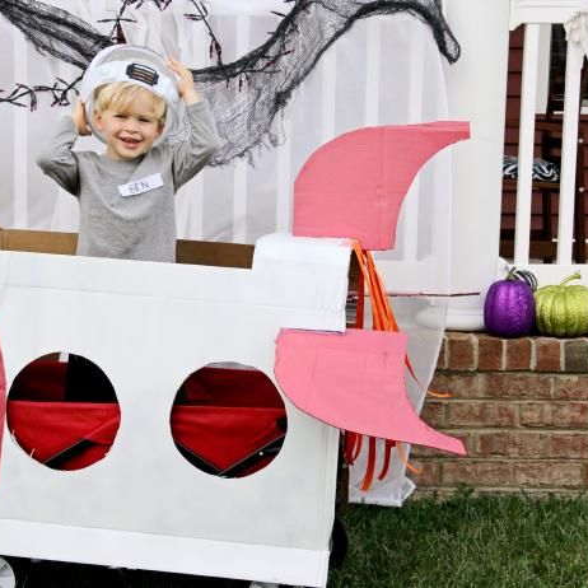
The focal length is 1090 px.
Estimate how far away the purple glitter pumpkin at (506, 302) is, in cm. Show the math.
Edges: (513, 267), (513, 338)
Physical span ~ 20.6 cm
Span in pixels = 338 - 267 = 71 px
Distance = focal length * physical span / span in pixels = 1090 * 20.6 / 71 = 316.3 cm
